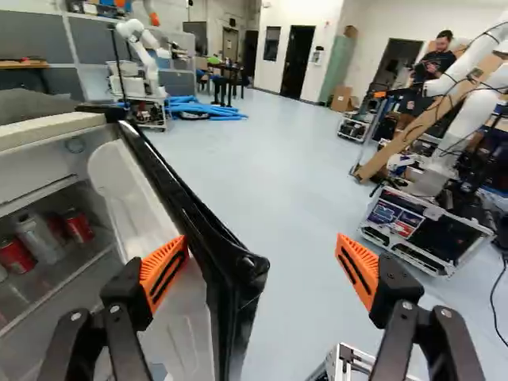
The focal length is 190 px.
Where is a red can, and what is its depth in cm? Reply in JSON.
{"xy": [78, 226], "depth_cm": 55.0}
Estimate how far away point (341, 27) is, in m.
5.02
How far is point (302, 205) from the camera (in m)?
1.60
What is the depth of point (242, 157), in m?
2.21
